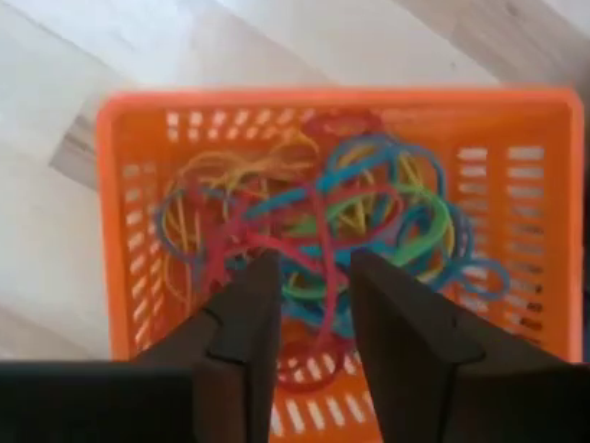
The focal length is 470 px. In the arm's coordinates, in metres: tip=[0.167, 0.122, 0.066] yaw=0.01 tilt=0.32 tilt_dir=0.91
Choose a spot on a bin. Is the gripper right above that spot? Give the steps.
Bin: at (129, 212)
Where the gripper would land: (265, 219)
Offset right in the image ≈ -0.045 m
Offset up in the image ≈ 0.008 m
Image right, in the arm's axes = (cos(yaw), sin(yaw)) = (cos(0.01), sin(0.01)) = (1.000, 0.010)
Image up, in the arm's axes = (-sin(yaw), cos(yaw)) = (-0.010, 1.000)
Move = offset right × image right + offset up × image up = -0.045 × (1.000, 0.010) + 0.008 × (-0.010, 1.000) = (-0.045, 0.008) m
Target = tip + move = (0.167, 0.122) + (-0.045, 0.008) = (0.122, 0.130) m
Length of the move = √((-0.045)² + 0.008²) = 0.046 m
Lined up (within 0.02 m)? 0.046 ≥ 0.02, so no
